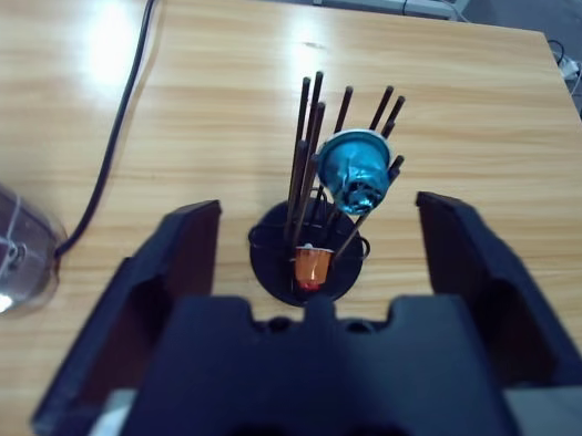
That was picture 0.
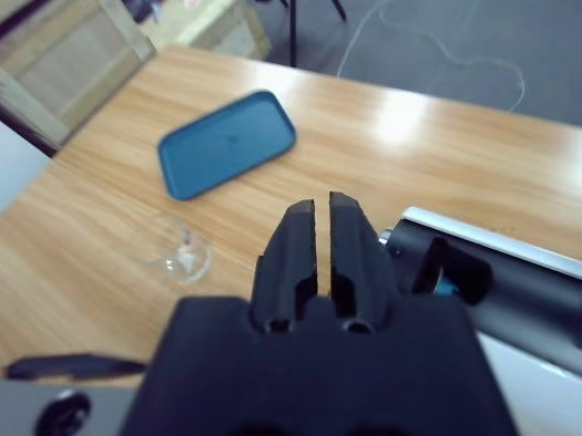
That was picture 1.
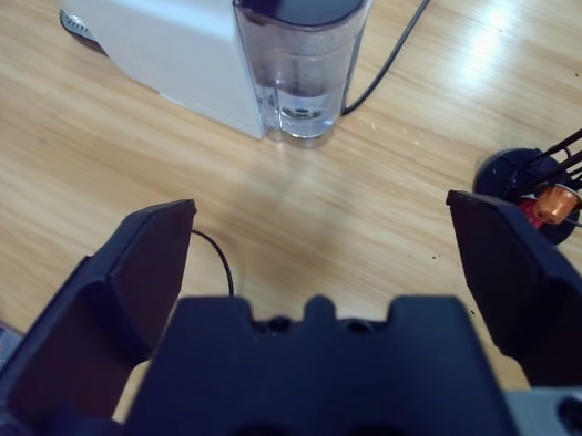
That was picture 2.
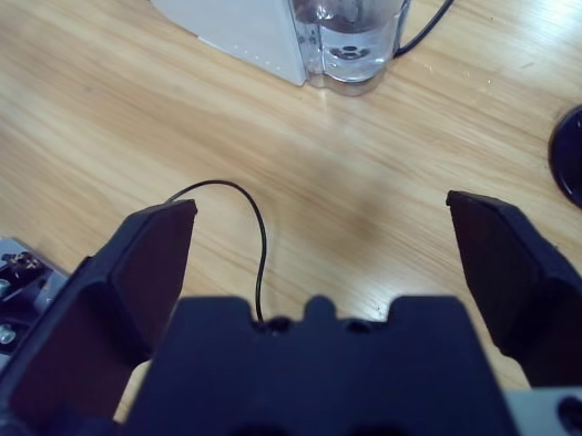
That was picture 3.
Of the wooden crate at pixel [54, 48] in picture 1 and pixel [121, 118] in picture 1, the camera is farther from the wooden crate at pixel [54, 48] in picture 1.
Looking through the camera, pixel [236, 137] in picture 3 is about 32.7 cm away.
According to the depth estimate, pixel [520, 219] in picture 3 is 8.5 cm from the camera.
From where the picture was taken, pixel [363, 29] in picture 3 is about 22.6 cm away.
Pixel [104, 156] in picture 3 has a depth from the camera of 34.9 cm.
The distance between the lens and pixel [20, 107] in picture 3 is 37.6 cm.
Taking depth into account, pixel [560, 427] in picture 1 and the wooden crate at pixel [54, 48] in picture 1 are 109.5 cm apart.
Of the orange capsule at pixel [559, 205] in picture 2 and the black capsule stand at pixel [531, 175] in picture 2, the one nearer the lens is the orange capsule.
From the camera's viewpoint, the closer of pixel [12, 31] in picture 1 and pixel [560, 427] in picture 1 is pixel [560, 427] in picture 1.
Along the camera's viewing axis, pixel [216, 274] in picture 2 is 32.5 cm out.
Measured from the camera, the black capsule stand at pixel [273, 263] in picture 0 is 31.0 cm away.
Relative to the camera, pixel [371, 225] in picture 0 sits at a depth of 34.1 cm.
